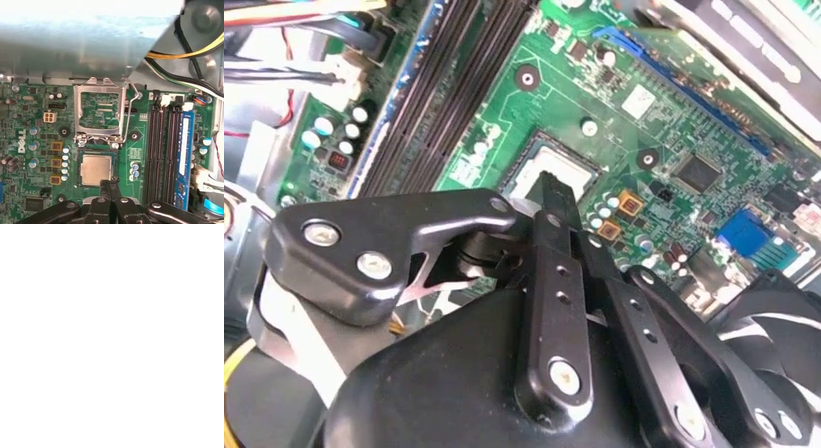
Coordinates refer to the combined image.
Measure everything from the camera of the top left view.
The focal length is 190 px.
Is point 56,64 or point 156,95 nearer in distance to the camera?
point 56,64

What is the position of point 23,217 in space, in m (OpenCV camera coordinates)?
(-0.099, 0.118, 0.196)

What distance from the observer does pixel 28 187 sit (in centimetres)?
19.5

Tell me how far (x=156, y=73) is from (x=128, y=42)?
0.12 meters

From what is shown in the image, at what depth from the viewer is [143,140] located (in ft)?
0.65

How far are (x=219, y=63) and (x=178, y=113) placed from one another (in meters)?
0.07

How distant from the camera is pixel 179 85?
0.673 ft

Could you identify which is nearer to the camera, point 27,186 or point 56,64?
point 56,64

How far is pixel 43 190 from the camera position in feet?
0.64

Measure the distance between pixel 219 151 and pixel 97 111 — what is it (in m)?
0.14

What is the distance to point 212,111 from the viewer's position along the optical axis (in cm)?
20.1

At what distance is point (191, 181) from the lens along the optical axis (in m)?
0.20

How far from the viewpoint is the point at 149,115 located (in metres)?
0.19

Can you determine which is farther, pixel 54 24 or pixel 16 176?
pixel 16 176

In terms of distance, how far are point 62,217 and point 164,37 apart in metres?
0.20

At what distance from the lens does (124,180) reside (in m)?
0.20

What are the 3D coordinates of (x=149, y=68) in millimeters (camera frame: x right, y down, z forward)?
(40, -47, 205)
